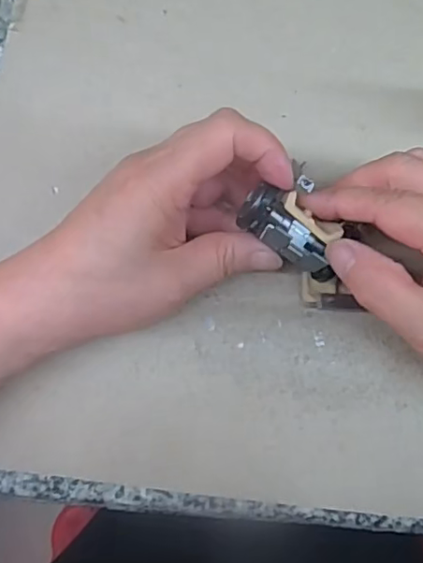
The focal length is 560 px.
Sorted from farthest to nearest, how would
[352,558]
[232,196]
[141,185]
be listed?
1. [352,558]
2. [232,196]
3. [141,185]

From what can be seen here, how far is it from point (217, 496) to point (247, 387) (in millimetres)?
52

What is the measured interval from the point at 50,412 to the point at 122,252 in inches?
4.08

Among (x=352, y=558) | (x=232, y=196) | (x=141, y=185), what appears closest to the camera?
(x=141, y=185)

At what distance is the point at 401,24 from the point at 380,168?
0.367 feet

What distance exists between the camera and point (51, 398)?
27.5 cm

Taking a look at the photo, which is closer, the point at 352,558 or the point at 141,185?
the point at 141,185

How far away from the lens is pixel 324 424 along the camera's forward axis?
279 millimetres

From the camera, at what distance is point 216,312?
28.0 centimetres

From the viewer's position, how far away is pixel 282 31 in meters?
0.289

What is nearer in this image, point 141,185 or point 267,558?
point 141,185

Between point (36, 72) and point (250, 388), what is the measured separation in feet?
0.632

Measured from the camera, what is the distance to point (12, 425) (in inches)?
10.86

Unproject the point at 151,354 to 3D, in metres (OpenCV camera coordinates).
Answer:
(-0.028, 0.034, 0.278)

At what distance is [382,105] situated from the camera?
28.6 cm

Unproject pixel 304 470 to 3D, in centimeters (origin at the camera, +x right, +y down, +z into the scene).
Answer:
(4.6, 8.9, 27.8)

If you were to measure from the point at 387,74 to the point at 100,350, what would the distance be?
8.10 inches

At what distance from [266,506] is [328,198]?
14.9 cm

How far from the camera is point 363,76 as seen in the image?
28.7 centimetres

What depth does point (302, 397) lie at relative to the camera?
0.915ft

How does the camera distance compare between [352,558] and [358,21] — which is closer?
[358,21]

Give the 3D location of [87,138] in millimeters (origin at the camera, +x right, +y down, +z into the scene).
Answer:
(-62, -73, 284)

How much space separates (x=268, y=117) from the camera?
285 mm
